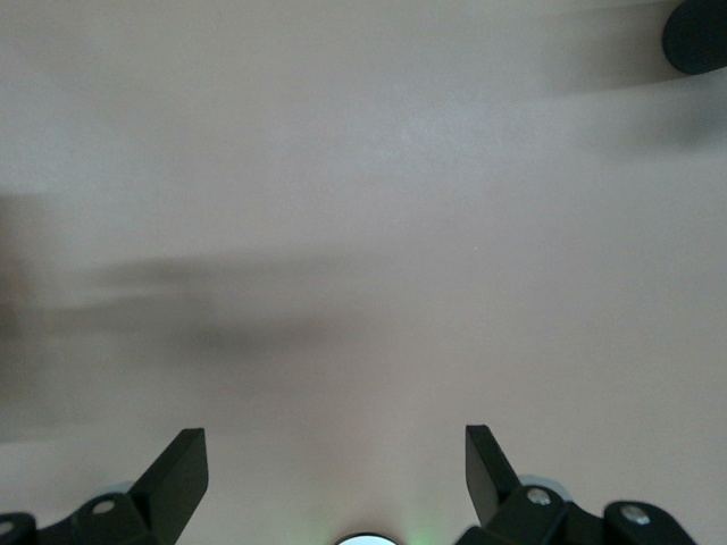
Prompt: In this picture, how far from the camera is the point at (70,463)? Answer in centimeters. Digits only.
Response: 69.3

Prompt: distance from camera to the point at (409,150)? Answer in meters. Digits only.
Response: 0.597

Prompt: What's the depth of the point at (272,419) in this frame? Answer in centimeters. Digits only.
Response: 67.6

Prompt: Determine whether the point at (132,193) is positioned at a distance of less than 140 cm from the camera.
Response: yes

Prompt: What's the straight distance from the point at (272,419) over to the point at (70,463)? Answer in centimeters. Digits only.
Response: 33.5

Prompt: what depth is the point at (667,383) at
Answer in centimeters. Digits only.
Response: 66.0

